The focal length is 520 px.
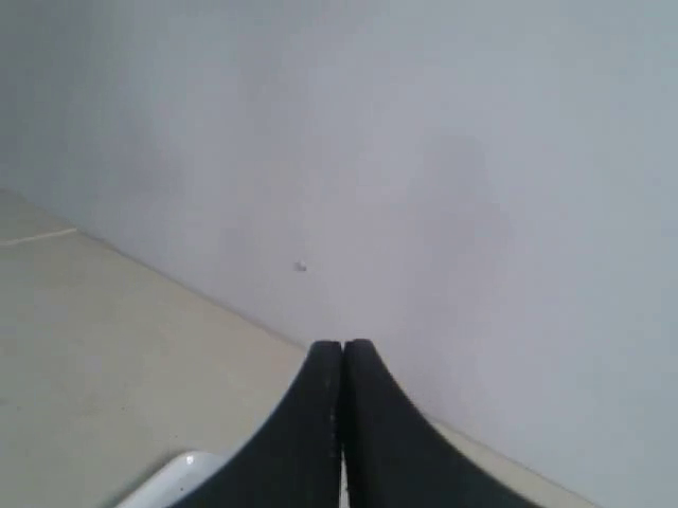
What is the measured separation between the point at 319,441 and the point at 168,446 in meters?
0.55

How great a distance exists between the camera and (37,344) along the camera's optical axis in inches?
26.13

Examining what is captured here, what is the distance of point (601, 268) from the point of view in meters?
0.56

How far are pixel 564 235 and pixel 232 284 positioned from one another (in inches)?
19.96

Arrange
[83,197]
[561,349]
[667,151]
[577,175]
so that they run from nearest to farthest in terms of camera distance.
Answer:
[667,151], [577,175], [561,349], [83,197]

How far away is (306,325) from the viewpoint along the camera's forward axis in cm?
78.4

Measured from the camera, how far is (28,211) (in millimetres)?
1016

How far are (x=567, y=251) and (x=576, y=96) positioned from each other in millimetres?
163

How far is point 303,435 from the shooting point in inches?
3.07

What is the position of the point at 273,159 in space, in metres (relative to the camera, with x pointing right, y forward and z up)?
(-0.092, 0.754, 0.108)

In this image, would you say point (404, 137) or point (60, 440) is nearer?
point (60, 440)

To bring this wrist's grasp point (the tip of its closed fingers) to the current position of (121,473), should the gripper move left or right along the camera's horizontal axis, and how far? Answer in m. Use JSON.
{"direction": "left", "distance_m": 0.212}

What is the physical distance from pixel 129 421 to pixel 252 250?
1.020 feet

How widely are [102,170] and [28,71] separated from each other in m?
0.27

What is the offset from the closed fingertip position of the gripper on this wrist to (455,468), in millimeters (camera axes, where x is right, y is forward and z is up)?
(14, -51, 3)

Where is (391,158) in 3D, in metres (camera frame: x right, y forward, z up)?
(0.068, 0.658, 0.095)

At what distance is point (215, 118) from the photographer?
0.80m

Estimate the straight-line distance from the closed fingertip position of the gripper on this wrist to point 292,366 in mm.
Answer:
632

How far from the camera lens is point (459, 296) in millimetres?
648

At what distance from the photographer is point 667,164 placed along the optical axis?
50.4 centimetres

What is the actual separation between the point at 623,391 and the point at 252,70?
0.61 m

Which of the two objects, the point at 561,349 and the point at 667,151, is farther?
the point at 561,349

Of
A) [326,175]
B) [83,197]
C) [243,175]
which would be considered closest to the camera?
[326,175]

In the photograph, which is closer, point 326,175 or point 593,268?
point 593,268

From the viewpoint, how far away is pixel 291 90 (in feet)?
2.34

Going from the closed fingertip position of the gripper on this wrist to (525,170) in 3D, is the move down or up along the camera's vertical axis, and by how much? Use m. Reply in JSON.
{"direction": "up", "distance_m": 0.103}

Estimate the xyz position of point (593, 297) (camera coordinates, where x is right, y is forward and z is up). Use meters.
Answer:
(0.276, 0.566, -0.069)
